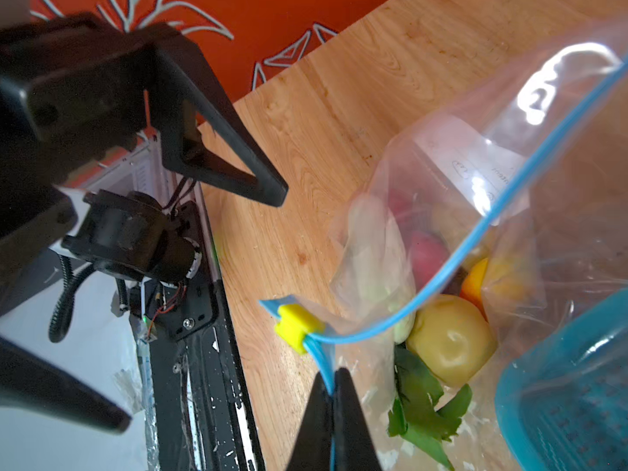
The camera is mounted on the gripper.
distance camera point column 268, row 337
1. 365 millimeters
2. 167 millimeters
1

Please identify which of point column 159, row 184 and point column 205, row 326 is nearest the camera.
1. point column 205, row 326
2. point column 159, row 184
1

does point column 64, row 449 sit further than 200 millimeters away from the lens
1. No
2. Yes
2

